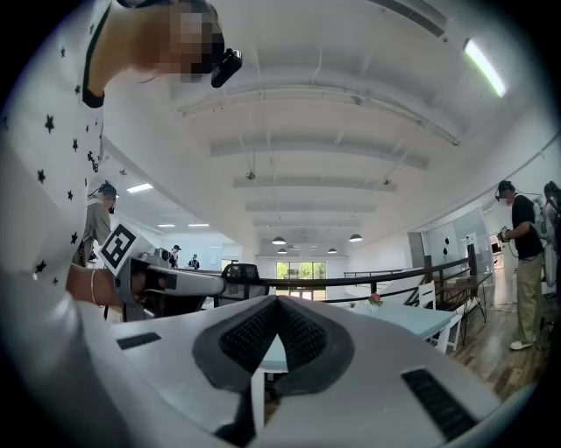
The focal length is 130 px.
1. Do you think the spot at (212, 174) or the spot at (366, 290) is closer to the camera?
The spot at (212, 174)
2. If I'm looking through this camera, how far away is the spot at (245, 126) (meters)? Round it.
2.1 m
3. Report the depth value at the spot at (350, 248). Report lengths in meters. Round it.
6.9 m
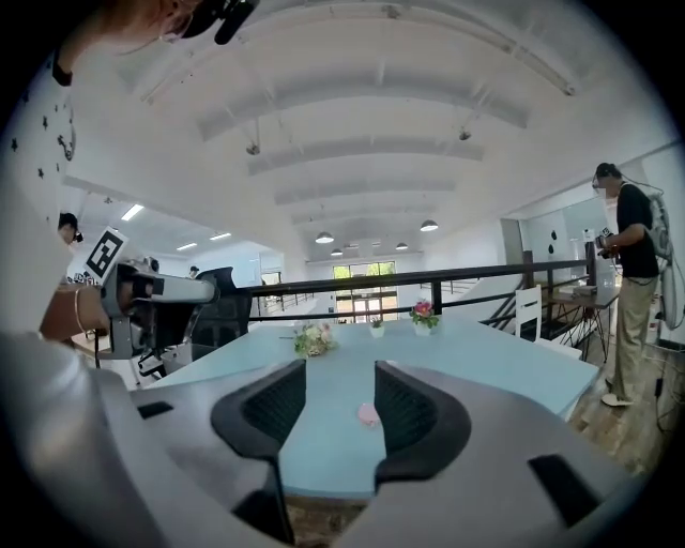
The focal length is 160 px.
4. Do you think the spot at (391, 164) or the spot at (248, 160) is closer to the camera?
The spot at (248, 160)
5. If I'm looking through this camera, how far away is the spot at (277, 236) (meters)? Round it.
4.9 m
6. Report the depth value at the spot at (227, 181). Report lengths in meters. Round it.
2.6 m
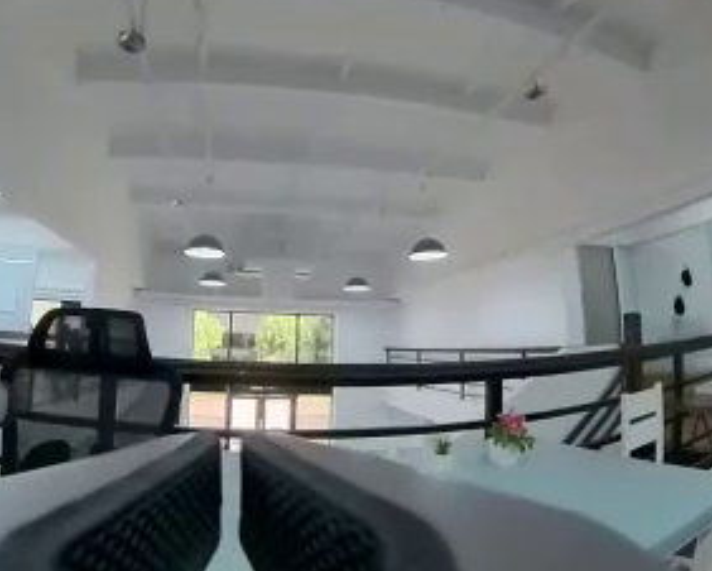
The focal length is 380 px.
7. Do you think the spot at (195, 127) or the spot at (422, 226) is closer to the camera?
The spot at (195, 127)
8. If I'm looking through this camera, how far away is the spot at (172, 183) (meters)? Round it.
5.0 m
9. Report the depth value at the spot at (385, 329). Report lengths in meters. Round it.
7.8 m
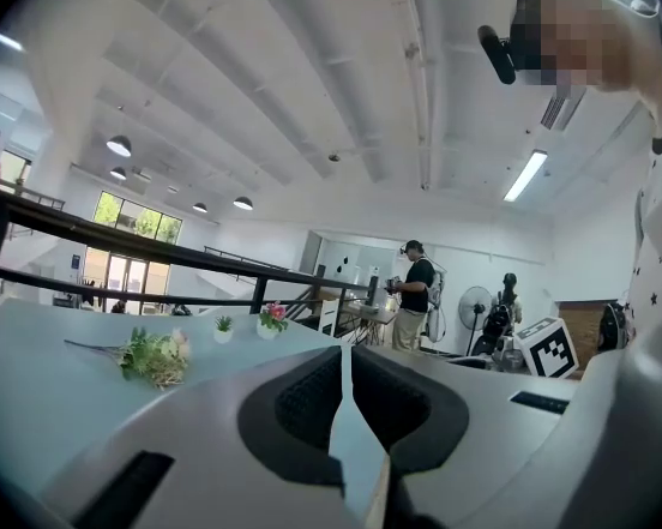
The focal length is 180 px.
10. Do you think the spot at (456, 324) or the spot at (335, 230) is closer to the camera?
The spot at (456, 324)
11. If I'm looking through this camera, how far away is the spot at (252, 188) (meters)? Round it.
5.6 m
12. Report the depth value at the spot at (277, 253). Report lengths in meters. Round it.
5.3 m
